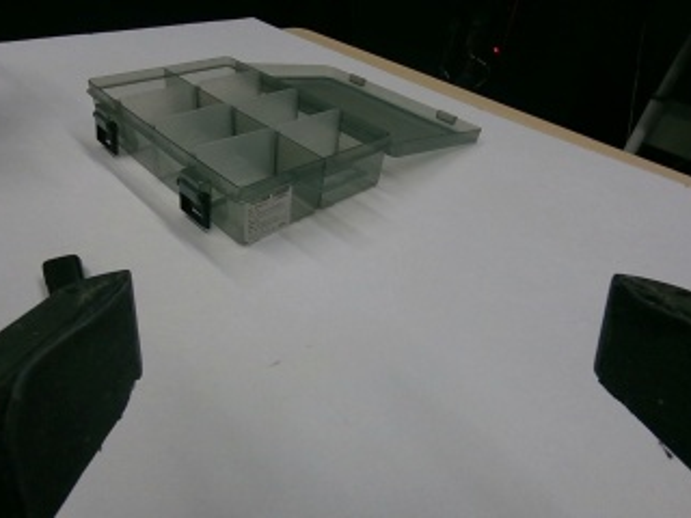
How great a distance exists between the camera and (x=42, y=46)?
19.85 inches

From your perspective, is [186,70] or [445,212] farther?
[186,70]

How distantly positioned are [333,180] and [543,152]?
0.760ft

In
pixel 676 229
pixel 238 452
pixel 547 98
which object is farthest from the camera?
pixel 547 98

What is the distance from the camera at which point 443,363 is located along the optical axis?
0.229 metres

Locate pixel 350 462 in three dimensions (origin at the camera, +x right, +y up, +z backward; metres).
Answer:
(0.002, -0.080, -0.185)

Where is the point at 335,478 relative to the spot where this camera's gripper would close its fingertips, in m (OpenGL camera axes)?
(-0.008, -0.078, -0.067)

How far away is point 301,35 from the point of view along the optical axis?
66.7 centimetres

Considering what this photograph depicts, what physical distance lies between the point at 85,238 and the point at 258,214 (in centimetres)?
10.2

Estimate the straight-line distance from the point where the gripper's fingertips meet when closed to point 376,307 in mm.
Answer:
143

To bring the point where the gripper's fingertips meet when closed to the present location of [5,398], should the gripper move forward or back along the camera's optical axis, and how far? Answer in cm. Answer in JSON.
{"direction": "back", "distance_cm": 6.3}

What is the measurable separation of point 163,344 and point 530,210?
0.886ft

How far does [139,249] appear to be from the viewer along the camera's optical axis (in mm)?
265

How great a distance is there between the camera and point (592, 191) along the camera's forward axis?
388mm

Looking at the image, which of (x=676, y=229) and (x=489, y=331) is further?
(x=676, y=229)

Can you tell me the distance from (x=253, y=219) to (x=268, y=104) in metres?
0.132

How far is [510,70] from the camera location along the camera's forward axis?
73.86 inches

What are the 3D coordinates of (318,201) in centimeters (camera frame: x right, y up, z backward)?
(-1.8, 3.7, -30.7)

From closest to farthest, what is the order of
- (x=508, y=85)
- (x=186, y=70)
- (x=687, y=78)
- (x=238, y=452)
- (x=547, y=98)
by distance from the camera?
1. (x=238, y=452)
2. (x=186, y=70)
3. (x=687, y=78)
4. (x=547, y=98)
5. (x=508, y=85)

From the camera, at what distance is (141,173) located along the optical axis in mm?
326

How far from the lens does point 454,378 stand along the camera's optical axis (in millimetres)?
223

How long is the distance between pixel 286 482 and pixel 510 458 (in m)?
0.093

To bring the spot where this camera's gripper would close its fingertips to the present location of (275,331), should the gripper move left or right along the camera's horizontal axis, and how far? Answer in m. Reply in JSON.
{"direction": "left", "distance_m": 0.039}

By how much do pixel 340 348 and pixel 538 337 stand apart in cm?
10.7

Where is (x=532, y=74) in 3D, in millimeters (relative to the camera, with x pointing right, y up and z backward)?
(703, 697, -1793)

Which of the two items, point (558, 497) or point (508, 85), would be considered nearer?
point (558, 497)

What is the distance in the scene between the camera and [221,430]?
0.615ft
